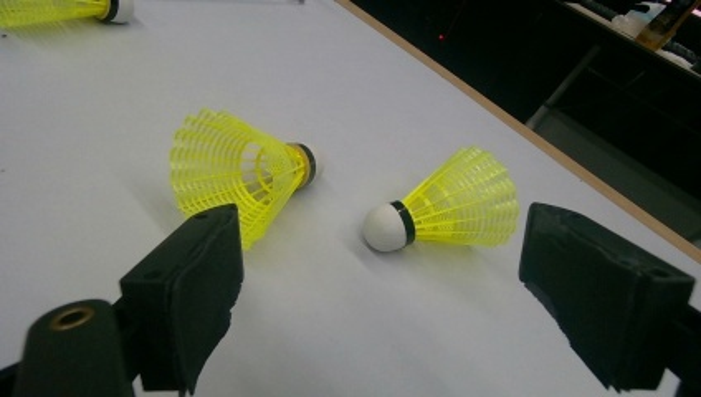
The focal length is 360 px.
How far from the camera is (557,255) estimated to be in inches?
3.17

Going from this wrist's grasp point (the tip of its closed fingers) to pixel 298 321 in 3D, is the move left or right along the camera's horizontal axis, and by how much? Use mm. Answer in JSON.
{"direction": "left", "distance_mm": 32}

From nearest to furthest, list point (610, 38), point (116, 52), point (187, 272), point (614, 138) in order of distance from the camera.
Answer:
point (187, 272) < point (116, 52) < point (610, 38) < point (614, 138)

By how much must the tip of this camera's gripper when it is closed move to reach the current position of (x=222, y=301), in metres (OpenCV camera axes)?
(-0.037, 0.017, -0.032)

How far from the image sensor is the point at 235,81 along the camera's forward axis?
277mm

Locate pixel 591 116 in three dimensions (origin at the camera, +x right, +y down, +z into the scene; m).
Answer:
(1.000, -0.339, 1.479)

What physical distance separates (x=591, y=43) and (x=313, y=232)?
5.432 ft

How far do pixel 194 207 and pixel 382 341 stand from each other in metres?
0.11

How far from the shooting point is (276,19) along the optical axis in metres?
0.39

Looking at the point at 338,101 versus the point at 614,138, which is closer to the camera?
the point at 338,101

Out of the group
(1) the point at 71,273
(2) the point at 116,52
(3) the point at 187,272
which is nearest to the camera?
(3) the point at 187,272

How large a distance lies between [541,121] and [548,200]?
1483 millimetres

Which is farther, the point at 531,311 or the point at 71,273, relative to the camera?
the point at 531,311

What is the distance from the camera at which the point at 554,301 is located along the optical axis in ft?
0.27

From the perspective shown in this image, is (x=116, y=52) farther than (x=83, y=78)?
Yes

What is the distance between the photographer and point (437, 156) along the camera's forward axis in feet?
1.01

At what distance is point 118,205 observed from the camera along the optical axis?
0.17m

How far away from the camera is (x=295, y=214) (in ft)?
0.67

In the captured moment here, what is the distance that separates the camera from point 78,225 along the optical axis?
0.15 meters

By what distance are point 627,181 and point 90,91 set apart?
5.907 feet

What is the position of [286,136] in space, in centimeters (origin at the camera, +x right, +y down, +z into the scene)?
(-4.4, -4.3, 25.3)

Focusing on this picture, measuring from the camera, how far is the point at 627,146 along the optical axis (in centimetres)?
143.5

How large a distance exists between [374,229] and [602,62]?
1.65 metres

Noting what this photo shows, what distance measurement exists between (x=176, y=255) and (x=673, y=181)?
1830 mm

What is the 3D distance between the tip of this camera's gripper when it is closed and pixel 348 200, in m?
0.12

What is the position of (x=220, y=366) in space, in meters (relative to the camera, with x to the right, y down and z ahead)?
(-0.049, 0.064, 0.137)

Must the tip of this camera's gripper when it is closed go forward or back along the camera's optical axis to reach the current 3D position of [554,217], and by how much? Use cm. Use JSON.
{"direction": "back", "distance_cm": 3.1}
